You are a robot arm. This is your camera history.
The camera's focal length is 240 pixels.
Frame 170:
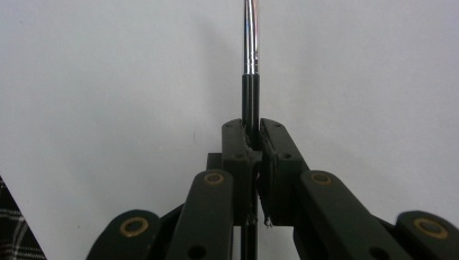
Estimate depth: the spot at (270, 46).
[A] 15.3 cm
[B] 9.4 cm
[A]

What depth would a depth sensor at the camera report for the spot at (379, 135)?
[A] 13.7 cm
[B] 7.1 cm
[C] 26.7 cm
[A]

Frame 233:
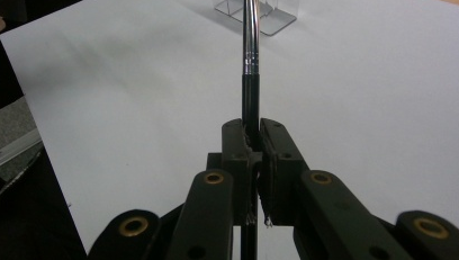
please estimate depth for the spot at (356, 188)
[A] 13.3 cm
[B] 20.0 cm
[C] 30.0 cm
[B]

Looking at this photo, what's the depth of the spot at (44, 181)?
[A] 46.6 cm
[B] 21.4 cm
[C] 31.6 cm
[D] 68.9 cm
[C]

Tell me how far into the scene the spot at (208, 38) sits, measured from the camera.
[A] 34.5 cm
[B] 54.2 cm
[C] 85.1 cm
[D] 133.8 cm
[A]

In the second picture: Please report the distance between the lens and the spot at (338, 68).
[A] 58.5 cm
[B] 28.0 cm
[B]

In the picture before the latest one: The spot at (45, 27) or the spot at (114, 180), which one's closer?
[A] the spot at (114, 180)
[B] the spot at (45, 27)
[A]

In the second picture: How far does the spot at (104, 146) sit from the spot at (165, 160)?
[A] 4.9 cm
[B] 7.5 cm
[B]

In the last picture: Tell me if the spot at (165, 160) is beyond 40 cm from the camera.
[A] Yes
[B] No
[B]

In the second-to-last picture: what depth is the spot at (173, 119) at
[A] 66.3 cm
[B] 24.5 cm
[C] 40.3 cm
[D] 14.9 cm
[D]

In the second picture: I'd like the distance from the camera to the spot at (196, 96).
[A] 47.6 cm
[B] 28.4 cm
[B]

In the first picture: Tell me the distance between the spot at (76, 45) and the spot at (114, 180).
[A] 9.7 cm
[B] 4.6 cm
[A]

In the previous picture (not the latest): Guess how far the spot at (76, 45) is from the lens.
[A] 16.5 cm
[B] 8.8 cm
[A]

